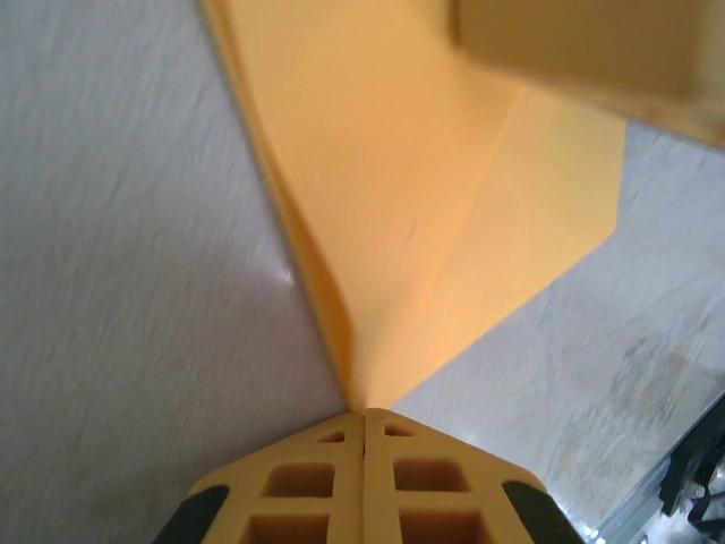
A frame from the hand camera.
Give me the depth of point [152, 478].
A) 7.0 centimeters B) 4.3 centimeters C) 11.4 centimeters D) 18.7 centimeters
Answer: A
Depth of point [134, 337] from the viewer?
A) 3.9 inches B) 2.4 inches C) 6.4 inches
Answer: B
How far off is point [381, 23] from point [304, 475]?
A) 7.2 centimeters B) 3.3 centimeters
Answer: A
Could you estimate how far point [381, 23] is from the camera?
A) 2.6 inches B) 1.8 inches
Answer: A
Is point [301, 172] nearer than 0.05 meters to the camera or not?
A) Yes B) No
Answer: B
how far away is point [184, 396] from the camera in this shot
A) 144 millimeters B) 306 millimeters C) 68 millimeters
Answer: C
